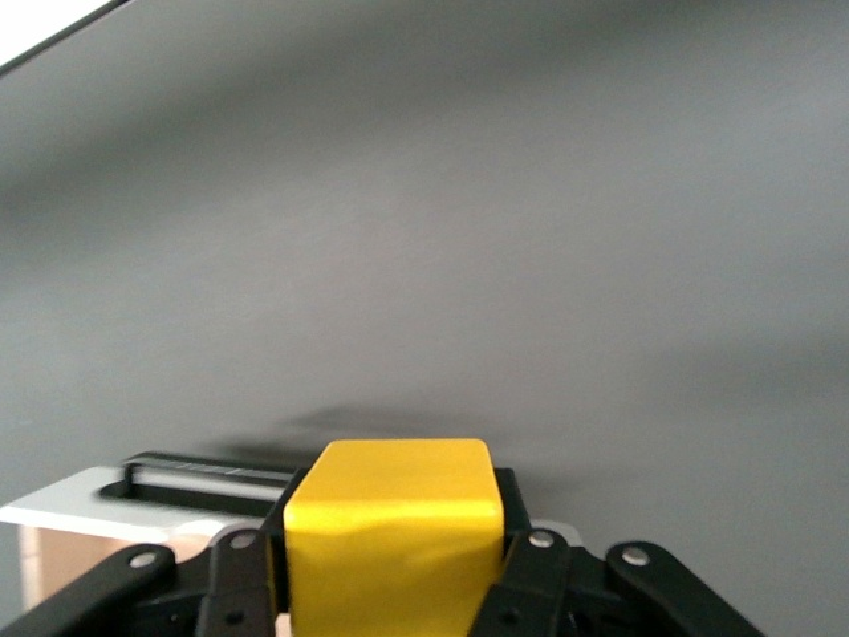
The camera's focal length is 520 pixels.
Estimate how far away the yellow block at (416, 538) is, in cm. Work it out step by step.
Physical span ≈ 4.9 cm
Opposite edges: (285, 538), (502, 538)
Span in pixels = 502 − 285 = 217 px
Depth = focal length × physical span / span in pixels = 520 × 4.9 / 217 = 11.7 cm
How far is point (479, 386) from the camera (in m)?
0.444
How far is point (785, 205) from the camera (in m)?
0.369
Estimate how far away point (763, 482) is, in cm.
40.8
